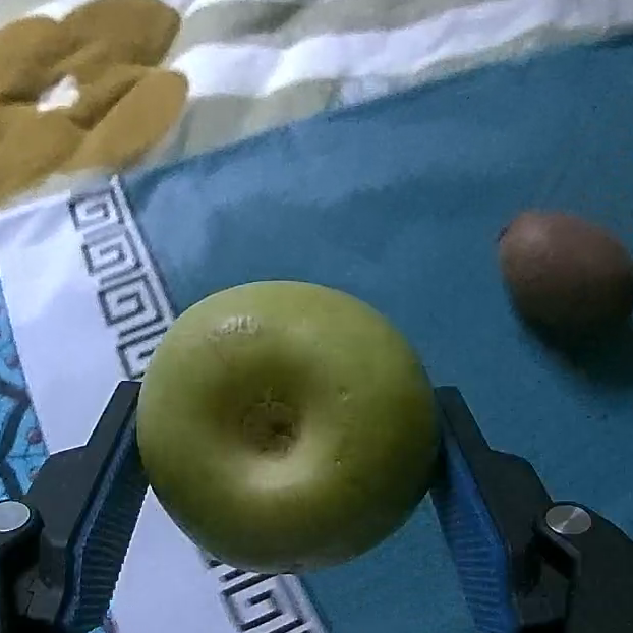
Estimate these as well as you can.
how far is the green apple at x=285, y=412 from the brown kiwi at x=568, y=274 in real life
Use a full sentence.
Measured point to point, the brown kiwi at x=568, y=274 and the green apple at x=285, y=412 are 17.7 cm apart.
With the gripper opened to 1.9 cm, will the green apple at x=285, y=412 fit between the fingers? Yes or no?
No
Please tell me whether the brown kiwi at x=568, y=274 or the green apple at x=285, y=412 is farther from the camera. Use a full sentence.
Between the green apple at x=285, y=412 and the brown kiwi at x=568, y=274, the one that lies farther from the camera is the brown kiwi.
